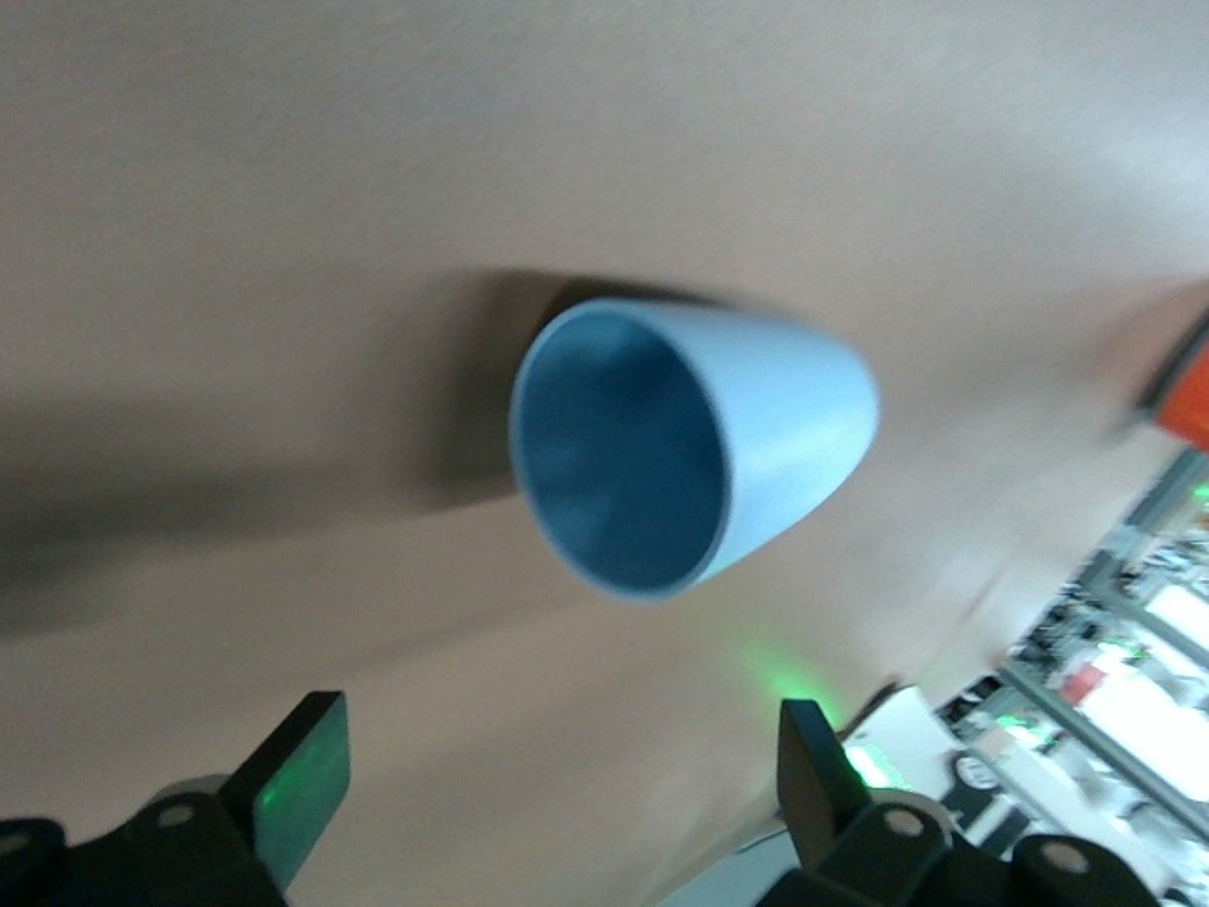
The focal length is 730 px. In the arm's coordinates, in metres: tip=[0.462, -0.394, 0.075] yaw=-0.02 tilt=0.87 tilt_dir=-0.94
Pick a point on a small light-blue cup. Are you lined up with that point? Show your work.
Small light-blue cup: pixel (728, 454)
Spot straight below the gripper: (398, 511)
Error right in the image ≈ 0.058 m
Error up in the image ≈ 0.043 m
Image right, in the arm's axes = (cos(yaw), sin(yaw)) = (cos(-0.02), sin(-0.02)) = (1.000, -0.020)
Image up, in the arm's axes = (-sin(yaw), cos(yaw)) = (0.020, 1.000)
Move = error right × image right + error up × image up = 0.058 × (1.000, -0.020) + 0.043 × (0.020, 1.000) = (0.059, 0.042) m
Goal = tip + move = (0.462, -0.394) + (0.059, 0.042) = (0.521, -0.352) m
Distance to move = √(0.059² + 0.042²) = 0.072 m
Lined up (within 0.02 m)? 0.072 ≥ 0.02, so no
